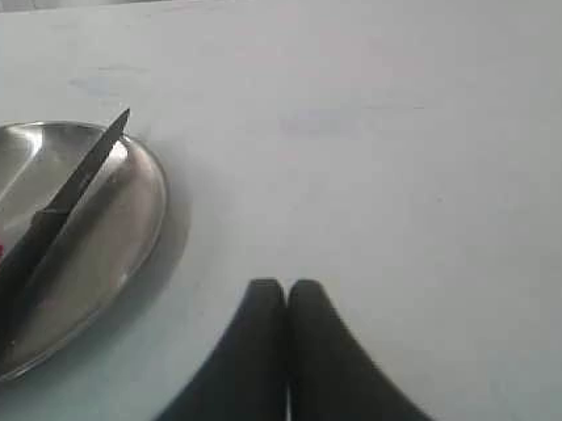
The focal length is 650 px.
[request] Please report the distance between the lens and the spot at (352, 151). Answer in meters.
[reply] About 0.450 meters from the camera.
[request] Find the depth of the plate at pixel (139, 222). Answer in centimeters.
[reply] The depth is 40.5 centimeters.
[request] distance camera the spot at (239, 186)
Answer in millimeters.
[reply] It's roughly 433 millimeters from the lens.
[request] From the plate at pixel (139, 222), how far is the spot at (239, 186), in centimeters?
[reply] My estimate is 7.0 centimeters.
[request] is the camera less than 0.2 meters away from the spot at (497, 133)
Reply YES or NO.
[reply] NO
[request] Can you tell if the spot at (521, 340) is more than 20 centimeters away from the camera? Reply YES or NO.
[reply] YES
